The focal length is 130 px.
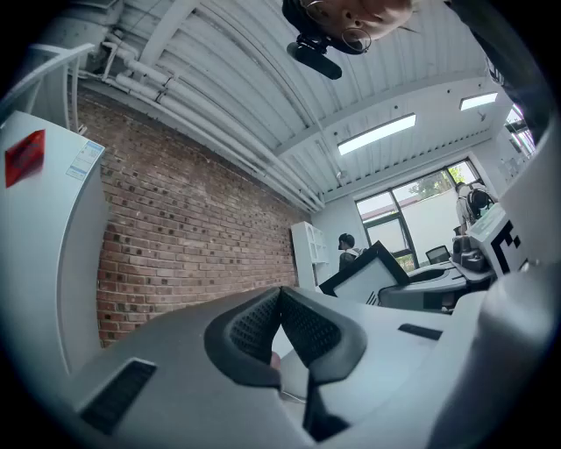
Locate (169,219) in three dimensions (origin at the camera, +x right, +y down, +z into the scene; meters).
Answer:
(-0.868, -0.016, 0.868)

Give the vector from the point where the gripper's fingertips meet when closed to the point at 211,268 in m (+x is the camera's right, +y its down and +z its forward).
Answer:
(-0.599, 0.356, 0.931)

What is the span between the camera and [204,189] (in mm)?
1221

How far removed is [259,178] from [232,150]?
2.258ft

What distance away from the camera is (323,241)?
284.0 cm

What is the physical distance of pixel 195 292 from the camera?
0.86 meters

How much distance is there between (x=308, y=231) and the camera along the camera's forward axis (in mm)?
2223

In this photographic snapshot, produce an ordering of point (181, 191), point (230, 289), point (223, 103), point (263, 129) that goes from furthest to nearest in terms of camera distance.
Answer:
point (263, 129) > point (223, 103) > point (230, 289) > point (181, 191)

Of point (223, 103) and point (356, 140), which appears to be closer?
point (223, 103)

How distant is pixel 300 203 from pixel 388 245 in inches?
95.11

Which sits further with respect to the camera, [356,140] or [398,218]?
[398,218]

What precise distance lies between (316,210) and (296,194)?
0.99 metres

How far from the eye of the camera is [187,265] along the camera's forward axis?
88.3cm

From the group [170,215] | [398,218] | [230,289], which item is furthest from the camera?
[398,218]

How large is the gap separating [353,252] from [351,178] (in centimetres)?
220.4

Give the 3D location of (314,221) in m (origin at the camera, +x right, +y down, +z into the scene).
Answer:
(0.933, -0.008, 3.516)

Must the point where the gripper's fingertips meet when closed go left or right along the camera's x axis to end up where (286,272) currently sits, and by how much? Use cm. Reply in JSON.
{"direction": "right", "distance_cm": 8.8}

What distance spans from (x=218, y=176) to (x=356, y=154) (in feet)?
8.20

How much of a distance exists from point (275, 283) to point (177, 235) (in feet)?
4.20

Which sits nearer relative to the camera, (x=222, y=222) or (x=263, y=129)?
(x=222, y=222)

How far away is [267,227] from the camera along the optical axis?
189.8 cm

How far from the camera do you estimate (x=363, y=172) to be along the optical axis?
108.47 inches

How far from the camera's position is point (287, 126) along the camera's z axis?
1.68m

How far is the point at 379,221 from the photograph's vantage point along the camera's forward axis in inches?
112.44

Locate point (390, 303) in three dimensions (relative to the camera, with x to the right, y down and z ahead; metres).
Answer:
(0.135, 0.100, 0.118)

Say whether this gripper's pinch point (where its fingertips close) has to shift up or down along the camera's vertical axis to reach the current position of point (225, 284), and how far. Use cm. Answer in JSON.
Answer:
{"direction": "down", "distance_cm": 52.3}

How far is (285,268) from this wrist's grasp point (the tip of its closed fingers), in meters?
1.94
